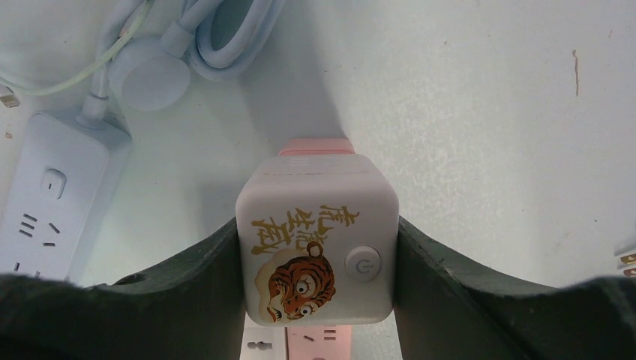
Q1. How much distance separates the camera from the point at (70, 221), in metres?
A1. about 0.190 metres

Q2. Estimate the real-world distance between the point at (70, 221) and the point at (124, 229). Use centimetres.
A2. about 3.7 centimetres

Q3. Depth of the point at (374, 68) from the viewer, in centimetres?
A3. about 18.0 centimetres

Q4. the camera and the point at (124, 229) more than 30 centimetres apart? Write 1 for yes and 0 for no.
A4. 0

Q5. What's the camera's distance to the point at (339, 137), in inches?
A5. about 7.7 inches

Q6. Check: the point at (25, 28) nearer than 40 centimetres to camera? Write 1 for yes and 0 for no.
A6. 1

